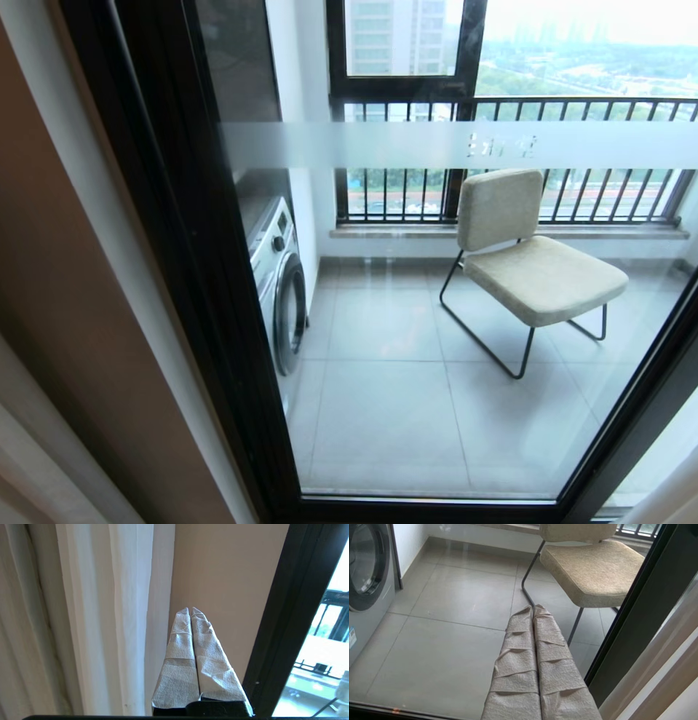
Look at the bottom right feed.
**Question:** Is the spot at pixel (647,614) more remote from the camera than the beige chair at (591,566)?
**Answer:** No

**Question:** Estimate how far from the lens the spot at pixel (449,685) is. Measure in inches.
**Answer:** 52.5 in

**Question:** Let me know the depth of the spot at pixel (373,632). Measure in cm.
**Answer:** 142.7 cm

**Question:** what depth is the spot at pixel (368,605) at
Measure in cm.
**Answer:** 128.2 cm

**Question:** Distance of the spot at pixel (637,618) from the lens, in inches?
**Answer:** 25.2 in

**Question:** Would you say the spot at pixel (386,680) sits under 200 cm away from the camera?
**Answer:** Yes

